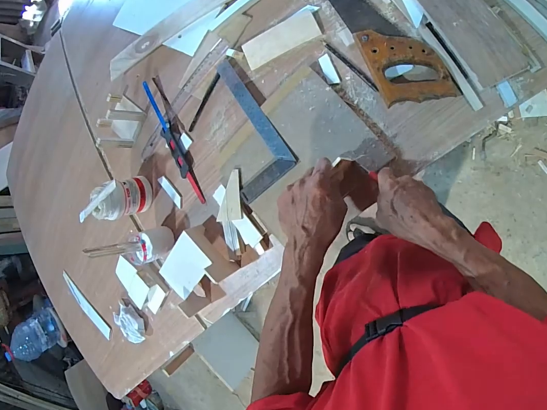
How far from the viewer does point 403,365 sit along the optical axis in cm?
22.7

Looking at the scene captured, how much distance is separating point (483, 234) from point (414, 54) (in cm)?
33.0

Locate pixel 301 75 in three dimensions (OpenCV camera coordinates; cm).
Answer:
(3.5, -21.2, 48.2)

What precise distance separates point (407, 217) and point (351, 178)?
143mm

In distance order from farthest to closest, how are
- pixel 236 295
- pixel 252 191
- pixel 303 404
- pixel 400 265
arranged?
pixel 236 295
pixel 252 191
pixel 400 265
pixel 303 404

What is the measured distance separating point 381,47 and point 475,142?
33.16 inches

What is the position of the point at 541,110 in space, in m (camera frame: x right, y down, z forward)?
(0.954, -0.414, 0.825)

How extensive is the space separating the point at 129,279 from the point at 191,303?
0.204 m

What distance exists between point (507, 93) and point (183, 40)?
61.0 centimetres

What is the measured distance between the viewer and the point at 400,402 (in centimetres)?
18.2

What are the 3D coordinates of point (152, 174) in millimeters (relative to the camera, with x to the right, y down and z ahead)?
(-275, -76, 673)

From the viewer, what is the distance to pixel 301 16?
47.7 cm

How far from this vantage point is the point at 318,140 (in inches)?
19.07

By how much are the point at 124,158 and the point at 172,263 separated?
1.015 ft

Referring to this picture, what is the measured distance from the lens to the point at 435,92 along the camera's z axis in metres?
0.391

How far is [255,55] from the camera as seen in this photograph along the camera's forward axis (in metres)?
0.519

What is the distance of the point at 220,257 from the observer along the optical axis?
1.973ft

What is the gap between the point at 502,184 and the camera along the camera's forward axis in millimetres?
989

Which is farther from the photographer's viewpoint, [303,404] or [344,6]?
[344,6]

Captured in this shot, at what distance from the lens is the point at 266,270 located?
1.904 ft

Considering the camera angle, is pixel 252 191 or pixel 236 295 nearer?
pixel 252 191

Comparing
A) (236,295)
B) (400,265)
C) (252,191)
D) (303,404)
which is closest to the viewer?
(303,404)
